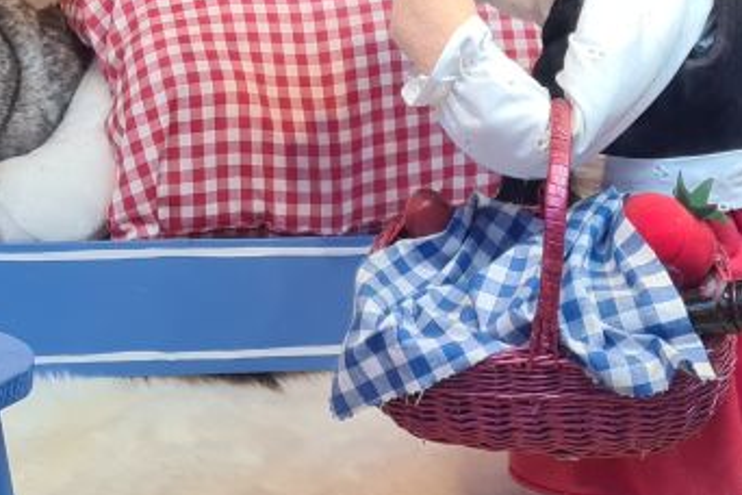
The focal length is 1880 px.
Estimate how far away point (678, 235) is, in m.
1.74
